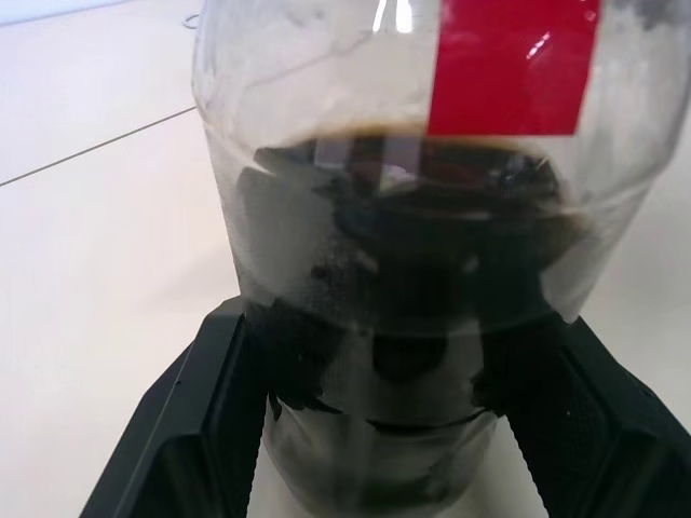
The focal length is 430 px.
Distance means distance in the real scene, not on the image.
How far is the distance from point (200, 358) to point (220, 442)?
13mm

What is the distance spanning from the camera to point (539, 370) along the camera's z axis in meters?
0.07

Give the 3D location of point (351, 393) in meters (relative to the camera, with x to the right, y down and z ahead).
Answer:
(0.001, 0.021, 0.066)

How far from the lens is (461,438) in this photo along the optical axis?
7.8cm

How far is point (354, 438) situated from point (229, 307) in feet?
0.10

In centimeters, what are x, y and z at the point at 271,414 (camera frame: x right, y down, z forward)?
(-1.4, 3.0, 8.3)

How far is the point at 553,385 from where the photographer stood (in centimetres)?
6.9

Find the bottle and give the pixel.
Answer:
[411,270]

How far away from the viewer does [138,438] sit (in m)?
0.06

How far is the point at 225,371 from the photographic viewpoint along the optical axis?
65mm

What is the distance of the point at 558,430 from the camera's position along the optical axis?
0.07 meters

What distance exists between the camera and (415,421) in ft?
0.23

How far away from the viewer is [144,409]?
0.202 feet

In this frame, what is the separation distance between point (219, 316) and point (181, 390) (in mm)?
16
